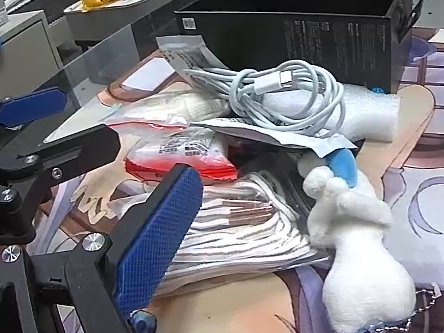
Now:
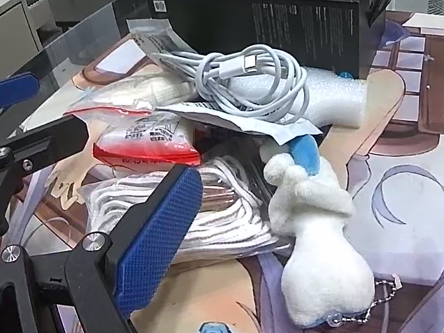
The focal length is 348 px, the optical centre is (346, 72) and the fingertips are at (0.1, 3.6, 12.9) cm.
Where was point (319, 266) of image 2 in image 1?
[361, 276]
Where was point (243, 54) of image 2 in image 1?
[278, 70]
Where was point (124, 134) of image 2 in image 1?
[158, 149]
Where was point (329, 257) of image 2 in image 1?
[370, 267]
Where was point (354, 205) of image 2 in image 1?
[392, 215]
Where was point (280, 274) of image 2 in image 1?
[320, 286]
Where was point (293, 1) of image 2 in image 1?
[325, 17]
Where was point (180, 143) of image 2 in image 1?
[216, 157]
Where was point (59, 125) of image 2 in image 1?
[91, 133]
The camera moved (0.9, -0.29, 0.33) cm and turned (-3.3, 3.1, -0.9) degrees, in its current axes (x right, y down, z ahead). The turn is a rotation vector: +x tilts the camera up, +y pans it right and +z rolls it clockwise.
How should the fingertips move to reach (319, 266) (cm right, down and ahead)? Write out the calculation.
In image 1: (361, 276)
Lens distortion: too large to triangulate
Depth: about 12.0 cm
Right of the camera: about -1.1 cm
Down from the camera: about 7.6 cm
From the fingertips = (right, down, depth) - fingertips = (-1.1, 7.6, 12.0) - (0.1, 3.6, 12.9) = (-1.2, 4.0, -0.9) cm
Between the fingers? no
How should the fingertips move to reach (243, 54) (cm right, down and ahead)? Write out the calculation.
In image 1: (278, 70)
Lens distortion: too large to triangulate
Depth: about 18.5 cm
Right of the camera: about -5.7 cm
Down from the camera: about -1.0 cm
From the fingertips = (right, down, depth) - fingertips = (-5.7, -1.0, 18.5) - (0.1, 3.6, 12.9) = (-5.8, -4.6, 5.6) cm
Between the fingers? no
